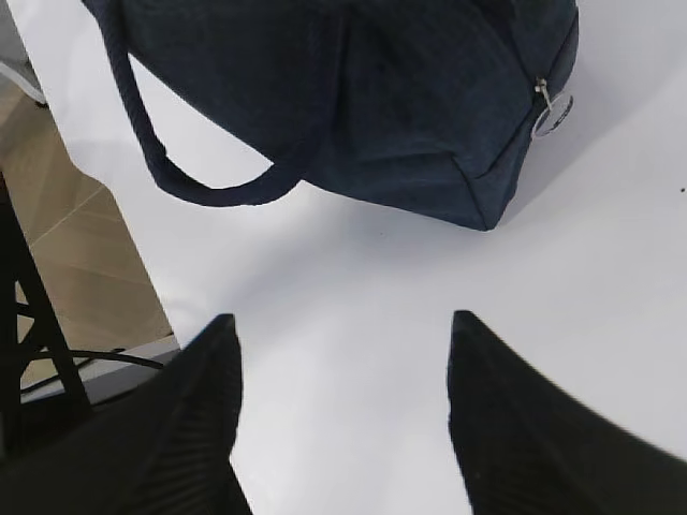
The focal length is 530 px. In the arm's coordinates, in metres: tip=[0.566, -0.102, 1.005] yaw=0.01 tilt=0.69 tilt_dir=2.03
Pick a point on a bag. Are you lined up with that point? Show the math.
Bag: pixel (404, 104)
Going straight down, the gripper lands at: (455, 339)
Gap right in the image: about 0.000 m
Gap up in the image: about 0.097 m
Image right, in the arm's axes = (cos(yaw), sin(yaw)) = (cos(0.01), sin(0.01)) = (1.000, 0.010)
Image up, in the arm's axes = (-sin(yaw), cos(yaw)) = (-0.010, 1.000)
Move = gap right * image right + gap up * image up = 0.000 * (1.000, 0.010) + 0.097 * (-0.010, 1.000) = (-0.001, 0.097) m
Goal = tip + move = (0.566, -0.102) + (-0.001, 0.097) = (0.565, -0.005) m
Length of the move = sqrt((-0.001)^2 + 0.097^2) = 0.097 m
Lined up (within 0.02 m)? 0.097 >= 0.02, so no
